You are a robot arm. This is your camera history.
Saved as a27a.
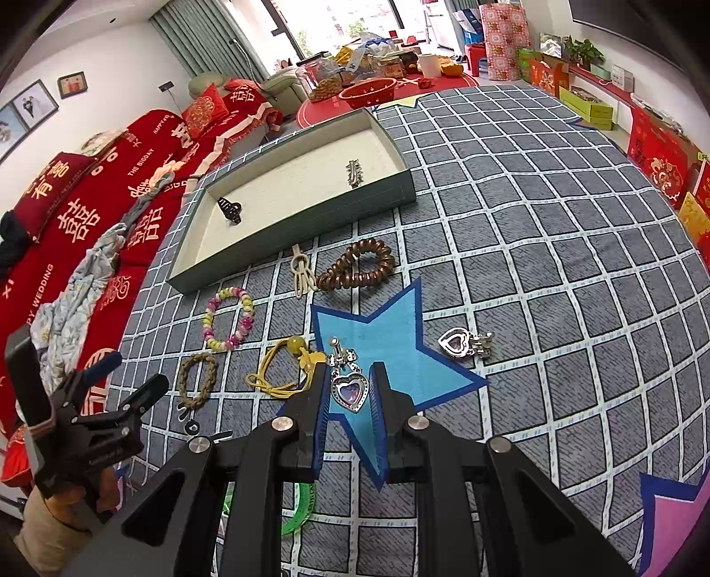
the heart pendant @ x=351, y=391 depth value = 12.8 cm
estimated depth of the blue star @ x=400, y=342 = 17.5 cm
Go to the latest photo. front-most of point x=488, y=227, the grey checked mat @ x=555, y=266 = the grey checked mat @ x=555, y=266
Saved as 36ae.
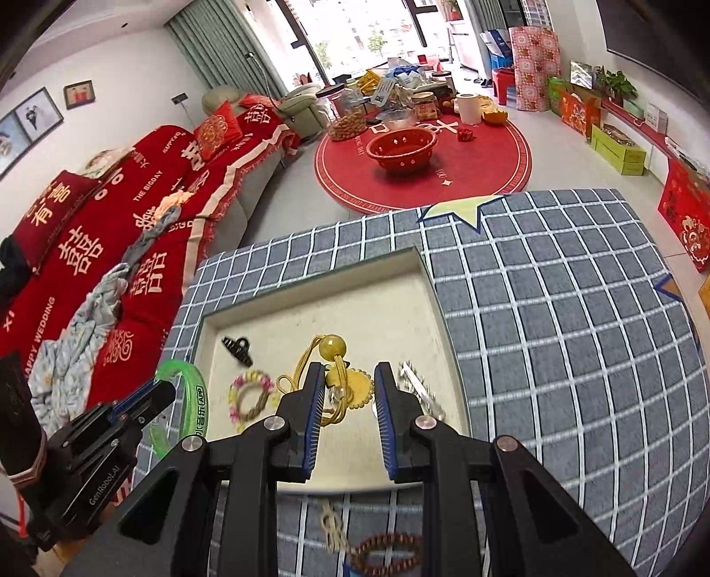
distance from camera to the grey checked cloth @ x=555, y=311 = 20.4 cm
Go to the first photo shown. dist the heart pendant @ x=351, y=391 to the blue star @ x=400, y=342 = 5.9 cm
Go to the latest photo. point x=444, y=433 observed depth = 7.2 cm
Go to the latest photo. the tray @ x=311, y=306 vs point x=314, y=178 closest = the tray @ x=311, y=306
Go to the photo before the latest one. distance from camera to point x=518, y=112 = 26.2 cm
